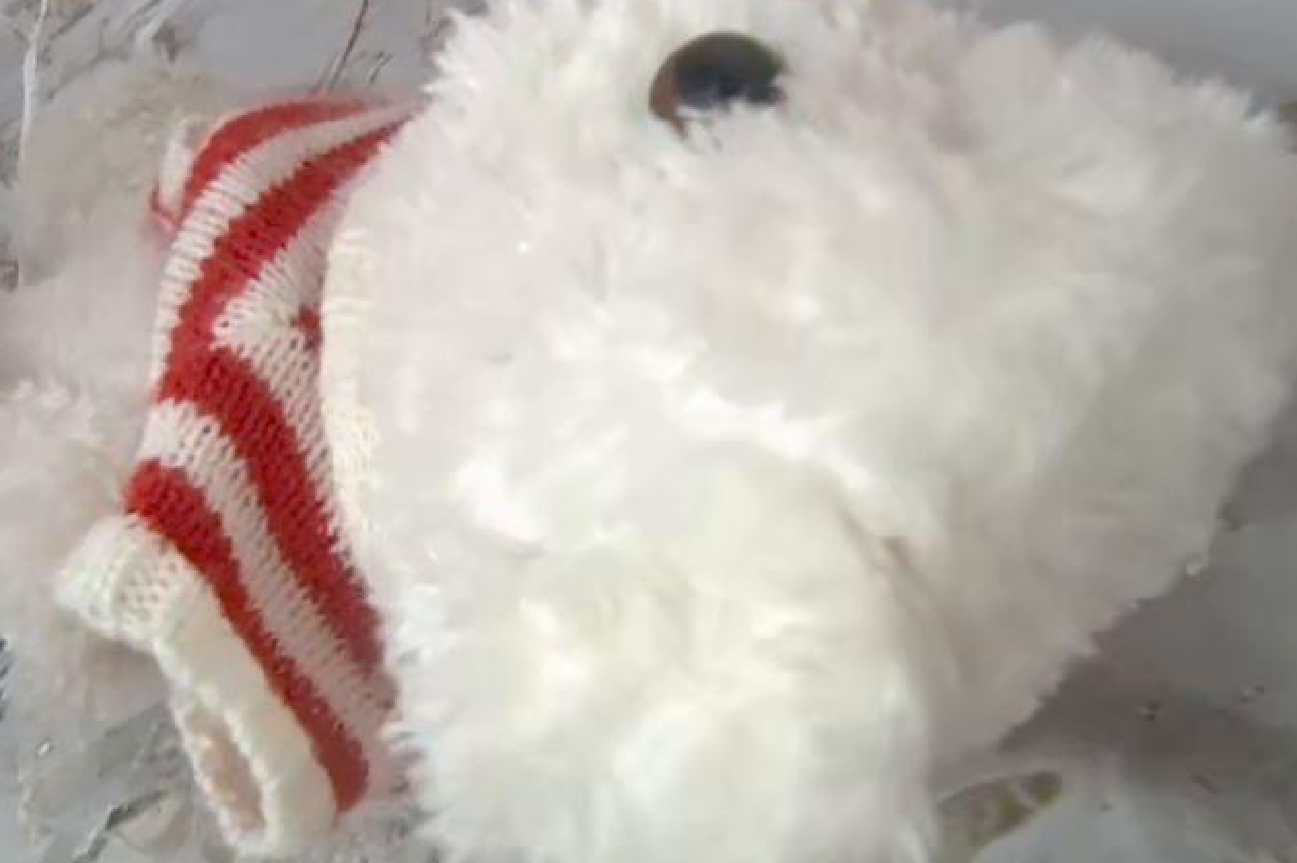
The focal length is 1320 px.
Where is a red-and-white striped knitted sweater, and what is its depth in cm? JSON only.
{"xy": [207, 574], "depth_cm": 16.8}
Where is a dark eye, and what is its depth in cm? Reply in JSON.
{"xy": [726, 72], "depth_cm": 14.2}
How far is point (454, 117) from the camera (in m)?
0.16
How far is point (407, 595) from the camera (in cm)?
13.9
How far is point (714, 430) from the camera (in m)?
0.12
